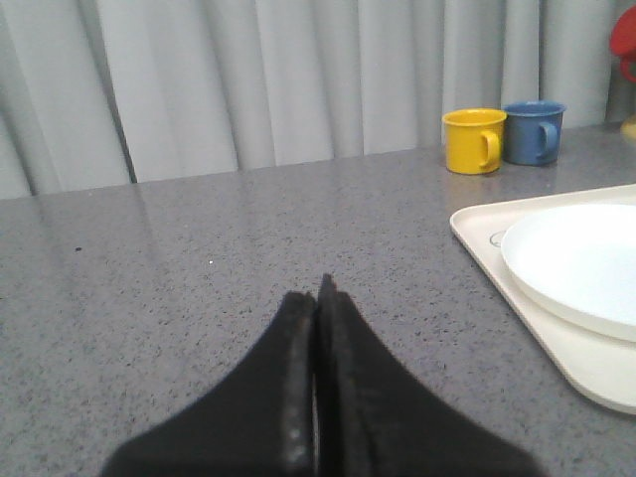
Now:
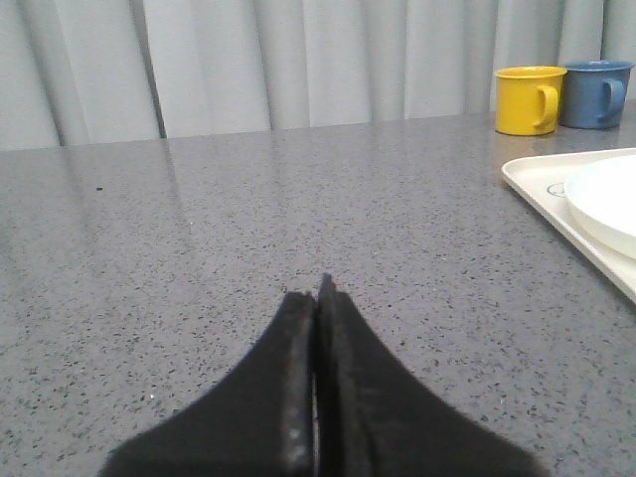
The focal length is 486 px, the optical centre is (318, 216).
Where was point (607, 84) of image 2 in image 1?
[542, 128]
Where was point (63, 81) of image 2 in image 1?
[31, 132]
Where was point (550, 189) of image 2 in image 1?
[492, 239]
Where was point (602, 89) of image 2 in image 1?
[538, 132]
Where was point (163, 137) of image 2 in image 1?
[134, 182]
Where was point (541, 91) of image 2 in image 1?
[484, 137]
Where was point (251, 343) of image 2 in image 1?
hidden
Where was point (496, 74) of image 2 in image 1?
[444, 118]
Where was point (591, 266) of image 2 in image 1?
[524, 323]
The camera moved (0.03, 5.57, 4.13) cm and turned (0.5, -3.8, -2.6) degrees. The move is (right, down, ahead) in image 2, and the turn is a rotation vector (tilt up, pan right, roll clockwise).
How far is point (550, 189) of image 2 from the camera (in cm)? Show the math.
Match in image 1: (492, 239)
Lens distortion: small
With the camera's turn undone = (492, 239) rotated by (-0.5, 3.8, 2.6) degrees = (528, 253)
Disparity in y = 253 - 189 = 64 px
Pixels from centre = 253 - 216 = 37 px
Depth = (focal length × move down - pixels from centre × move ahead) / disparity = (486 × 5.57 - 37 × 4.13) / 64 = (2707.02 - 152.81) / 64 = 2554.21 / 64 = 39.9 cm
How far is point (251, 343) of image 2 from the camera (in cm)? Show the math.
Match in image 1: hidden, so can't triangulate
Depth ≈ 25.4 cm
